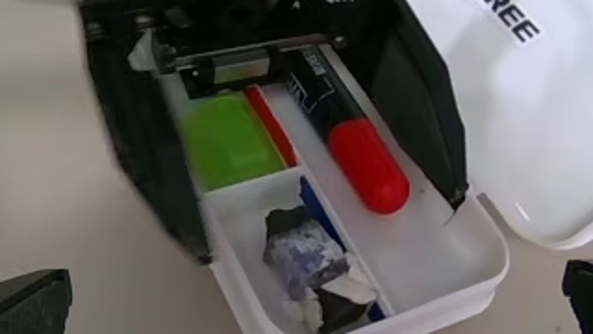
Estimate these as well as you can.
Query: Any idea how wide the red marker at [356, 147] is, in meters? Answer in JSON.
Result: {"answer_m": 0.016}
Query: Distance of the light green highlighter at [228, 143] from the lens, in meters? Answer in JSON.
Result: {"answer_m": 0.242}
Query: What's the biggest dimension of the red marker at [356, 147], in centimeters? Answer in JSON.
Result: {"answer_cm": 6.6}
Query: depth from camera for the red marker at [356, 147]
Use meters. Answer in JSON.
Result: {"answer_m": 0.245}
